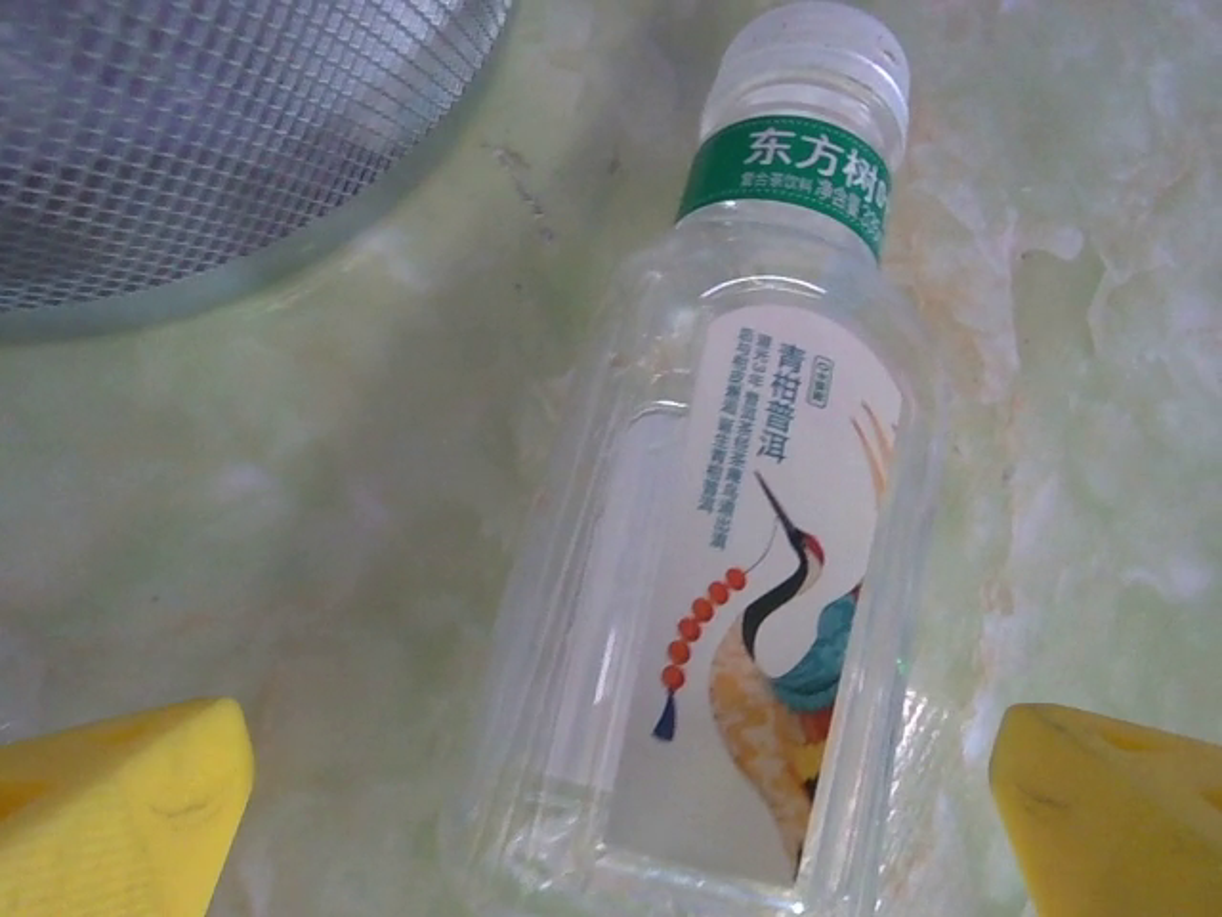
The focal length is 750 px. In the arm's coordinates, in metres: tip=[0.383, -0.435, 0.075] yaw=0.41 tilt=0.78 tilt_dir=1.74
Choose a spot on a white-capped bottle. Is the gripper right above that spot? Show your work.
White-capped bottle: at (680, 755)
Spot straight below the gripper: (619, 692)
Gap right in the image ≈ 0.007 m
Gap up in the image ≈ -0.007 m
Image right, in the arm's axes = (cos(yaw), sin(yaw)) = (cos(0.41), sin(0.41)) = (0.917, 0.399)
Image up, in the arm's axes = (-sin(yaw), cos(yaw)) = (-0.399, 0.917)
Move = gap right × image right + gap up × image up = 0.007 × (0.917, 0.399) + (-0.007) × (-0.399, 0.917) = (0.009, -0.004) m
New position = tip + move = (0.383, -0.435) + (0.009, -0.004) = (0.392, -0.439) m
Length of the move = √(0.009² + (-0.004)²) = 0.010 m
Lined up (within 0.02 m)? 0.010 < 0.02, so yes
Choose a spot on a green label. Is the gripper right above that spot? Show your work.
Green label: at (808, 163)
Spot straight below the gripper: (619, 692)
Gap right in the image ≈ 0.033 m
Gap up in the image ≈ 0.087 m
Image right, in the arm's axes = (cos(yaw), sin(yaw)) = (cos(0.41), sin(0.41)) = (0.917, 0.399)
Image up, in the arm's axes = (-sin(yaw), cos(yaw)) = (-0.399, 0.917)
Move = gap right × image right + gap up × image up = 0.033 × (0.917, 0.399) + 0.087 × (-0.399, 0.917) = (-0.004, 0.093) m
New position = tip + move = (0.383, -0.435) + (-0.004, 0.093) = (0.379, -0.342) m
Length of the move = √((-0.004)² + 0.093²) = 0.093 m
Lined up (within 0.02 m)? 0.093 ≥ 0.02, so no
